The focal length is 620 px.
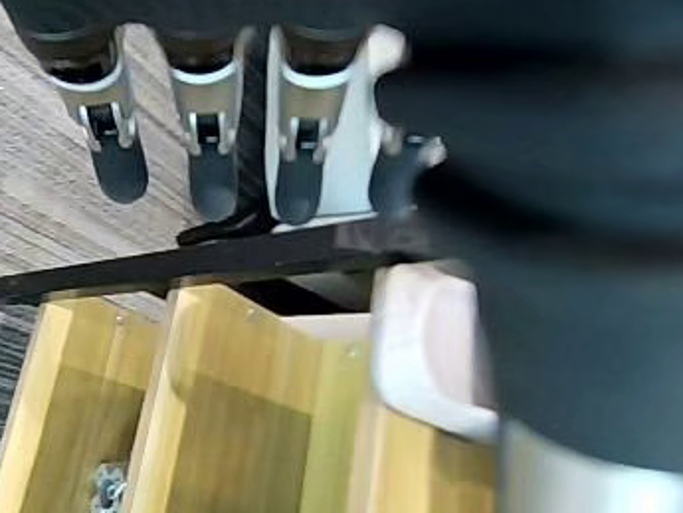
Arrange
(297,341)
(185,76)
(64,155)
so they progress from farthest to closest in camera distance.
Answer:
(64,155) → (297,341) → (185,76)

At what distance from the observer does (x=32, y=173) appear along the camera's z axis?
696 mm

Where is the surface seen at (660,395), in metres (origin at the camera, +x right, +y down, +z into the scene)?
(0.031, 0.014, 0.062)

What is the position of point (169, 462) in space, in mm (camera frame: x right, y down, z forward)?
(-134, 162, 467)

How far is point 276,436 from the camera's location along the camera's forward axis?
561 mm

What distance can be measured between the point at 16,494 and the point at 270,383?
257 mm

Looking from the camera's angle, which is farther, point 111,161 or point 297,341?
point 297,341

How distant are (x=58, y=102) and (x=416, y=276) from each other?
55.7cm

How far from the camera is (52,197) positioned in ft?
2.35

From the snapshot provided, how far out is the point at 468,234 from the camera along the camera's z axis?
0.07 m

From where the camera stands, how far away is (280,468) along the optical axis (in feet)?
1.85

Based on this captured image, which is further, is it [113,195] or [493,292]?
[113,195]

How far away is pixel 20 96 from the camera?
693 mm

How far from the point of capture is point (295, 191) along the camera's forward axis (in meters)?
0.17

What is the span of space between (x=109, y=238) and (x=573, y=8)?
31.29 inches

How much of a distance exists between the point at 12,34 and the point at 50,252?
0.808ft

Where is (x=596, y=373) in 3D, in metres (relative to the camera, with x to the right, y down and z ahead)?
(0.026, 0.012, 0.064)

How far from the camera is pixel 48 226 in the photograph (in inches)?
27.84

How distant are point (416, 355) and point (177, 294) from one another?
220 mm

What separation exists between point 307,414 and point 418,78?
56.4 centimetres

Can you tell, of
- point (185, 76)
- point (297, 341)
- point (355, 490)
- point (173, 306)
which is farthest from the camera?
point (297, 341)

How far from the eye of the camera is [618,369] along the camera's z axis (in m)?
0.06

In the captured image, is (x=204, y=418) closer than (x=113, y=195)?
No
